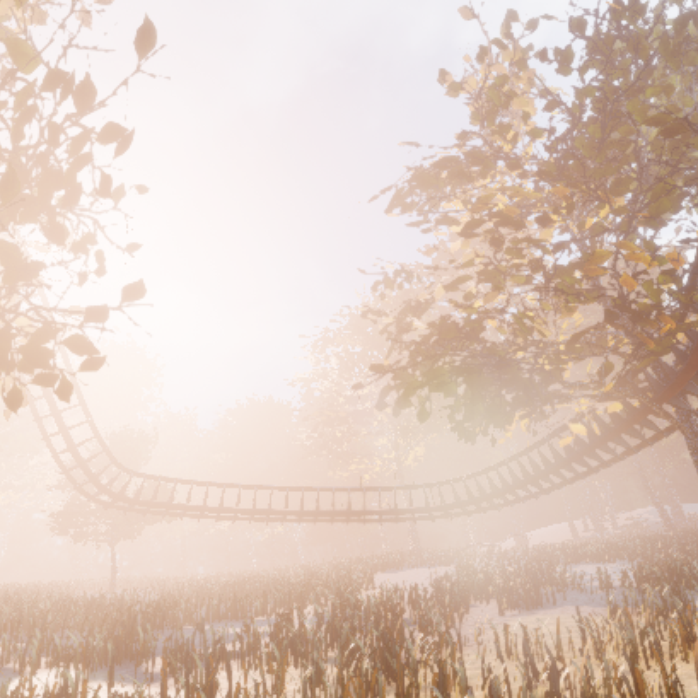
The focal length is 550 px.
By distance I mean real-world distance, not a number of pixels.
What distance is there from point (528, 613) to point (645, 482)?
1707 inches

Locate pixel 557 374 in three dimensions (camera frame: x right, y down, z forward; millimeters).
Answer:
(5721, 791, 15236)

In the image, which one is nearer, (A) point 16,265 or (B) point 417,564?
(A) point 16,265

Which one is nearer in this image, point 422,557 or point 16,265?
point 16,265

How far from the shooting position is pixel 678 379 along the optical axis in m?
15.5

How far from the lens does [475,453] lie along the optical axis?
194 feet

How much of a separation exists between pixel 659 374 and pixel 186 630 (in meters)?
19.3

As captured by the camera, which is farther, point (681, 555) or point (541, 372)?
point (681, 555)

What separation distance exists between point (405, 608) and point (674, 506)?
52798mm

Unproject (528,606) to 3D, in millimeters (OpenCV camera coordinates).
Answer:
(6730, 9817, 20178)

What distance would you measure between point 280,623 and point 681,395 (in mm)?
14301

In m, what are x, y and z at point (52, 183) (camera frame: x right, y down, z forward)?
(-3.80, -2.07, 7.02)

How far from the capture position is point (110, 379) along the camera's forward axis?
68963 mm

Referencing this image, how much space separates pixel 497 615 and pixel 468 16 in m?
22.2

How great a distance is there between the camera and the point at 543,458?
2406 cm

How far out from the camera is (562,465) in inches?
887

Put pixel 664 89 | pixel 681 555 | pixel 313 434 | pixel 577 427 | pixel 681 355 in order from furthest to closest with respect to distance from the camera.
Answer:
pixel 313 434
pixel 681 555
pixel 577 427
pixel 681 355
pixel 664 89

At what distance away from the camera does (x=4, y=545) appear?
7521 centimetres

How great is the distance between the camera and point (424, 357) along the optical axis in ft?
56.7

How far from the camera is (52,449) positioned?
991 inches

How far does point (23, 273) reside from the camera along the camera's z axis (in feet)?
24.5

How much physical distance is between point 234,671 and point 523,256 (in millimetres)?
13753

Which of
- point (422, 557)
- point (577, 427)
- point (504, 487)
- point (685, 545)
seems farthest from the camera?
point (422, 557)
